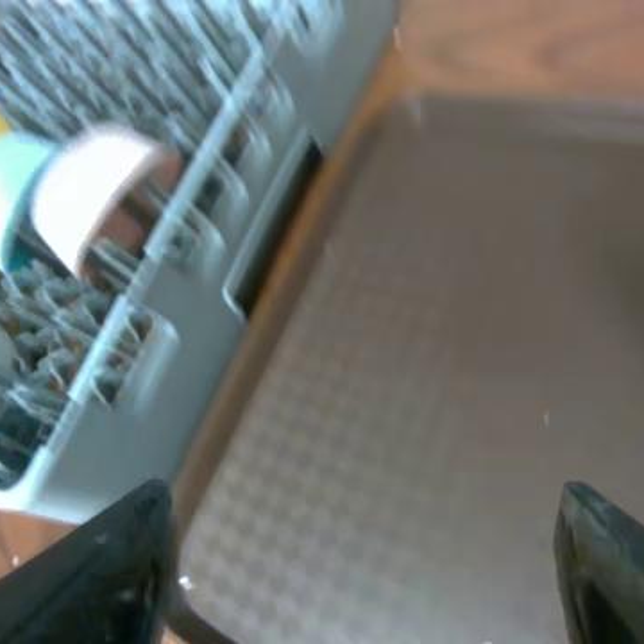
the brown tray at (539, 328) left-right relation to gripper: right
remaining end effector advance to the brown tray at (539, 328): 23.6 cm
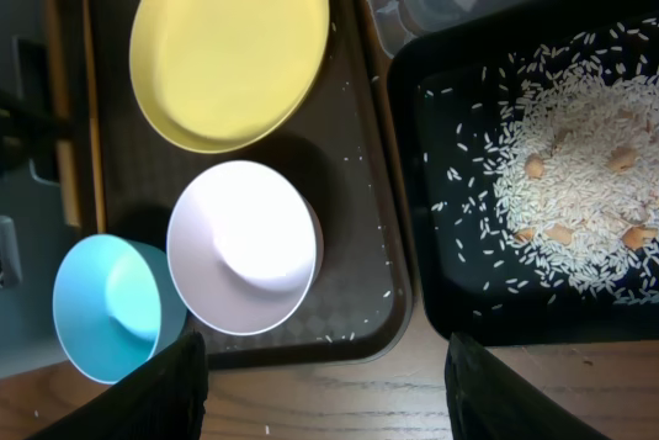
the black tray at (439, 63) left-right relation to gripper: right
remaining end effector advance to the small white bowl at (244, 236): 21.3 cm
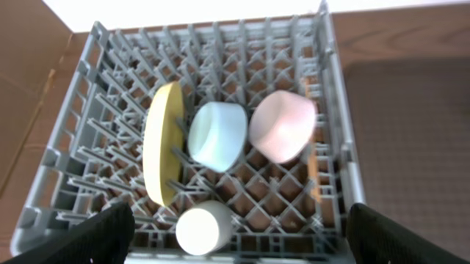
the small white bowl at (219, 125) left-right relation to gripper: left
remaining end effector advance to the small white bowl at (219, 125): 24.3 cm
